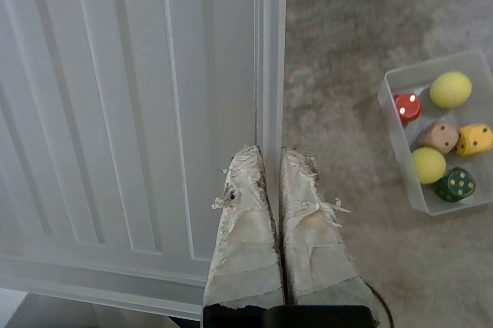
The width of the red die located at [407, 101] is 4 cm.
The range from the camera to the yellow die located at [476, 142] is 55 cm.
